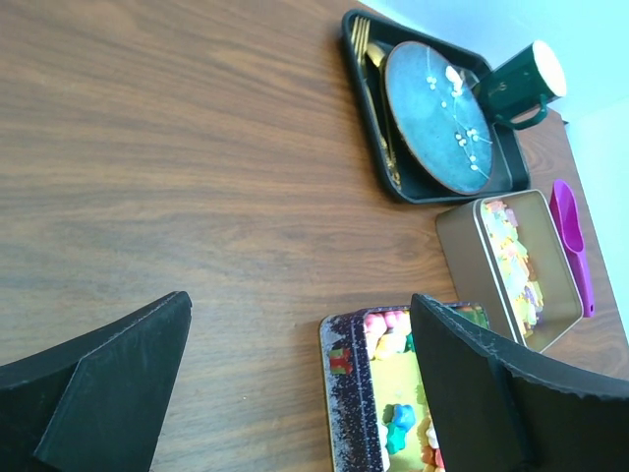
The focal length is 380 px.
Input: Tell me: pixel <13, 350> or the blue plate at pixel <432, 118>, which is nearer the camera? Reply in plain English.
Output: Of the blue plate at pixel <432, 118> and pixel <13, 350>, the one nearer the lens is pixel <13, 350>.
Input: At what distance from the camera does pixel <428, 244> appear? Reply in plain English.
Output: Pixel <428, 244> sits 0.445 metres from the camera.
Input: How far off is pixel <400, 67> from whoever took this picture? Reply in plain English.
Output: From where the picture was taken, pixel <400, 67> is about 0.473 metres away.
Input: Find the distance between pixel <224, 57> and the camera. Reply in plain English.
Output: Relative to the camera, pixel <224, 57> sits at a depth of 0.341 metres.
